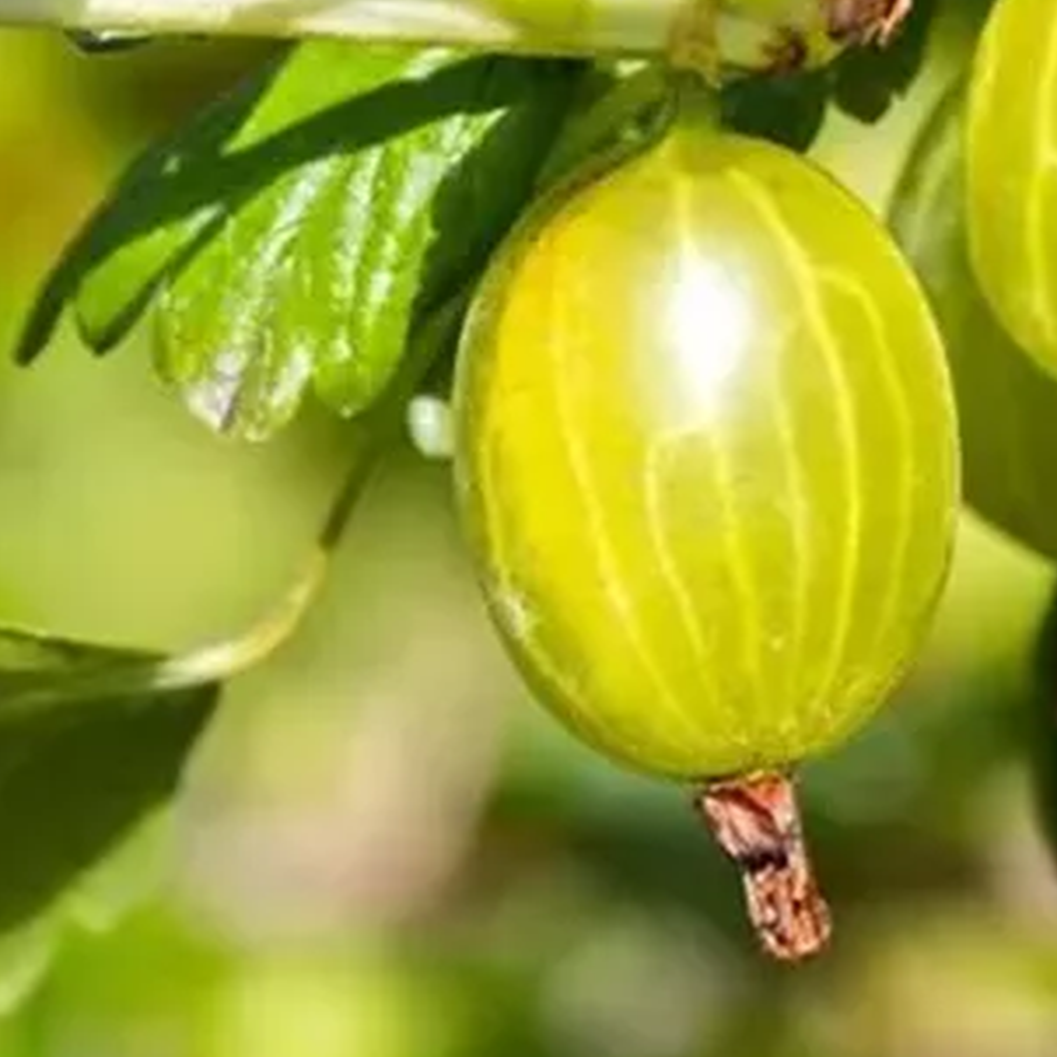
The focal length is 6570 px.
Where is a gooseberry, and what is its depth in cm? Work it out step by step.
Pixel: (708, 456)
Edges: (687, 120), (722, 778)
Size in pixels = √((722 − 687)² + (778 − 120)²) = 659 px
True size ≈ 2.1 cm
Depth = focal length × true size ÷ size in pixels = 6570 × 2.1 ÷ 659 = 20.9 cm
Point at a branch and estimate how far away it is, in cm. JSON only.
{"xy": [253, 12], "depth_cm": 21.5}
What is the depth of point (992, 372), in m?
0.243
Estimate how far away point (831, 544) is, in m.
0.214
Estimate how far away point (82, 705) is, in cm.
25.8
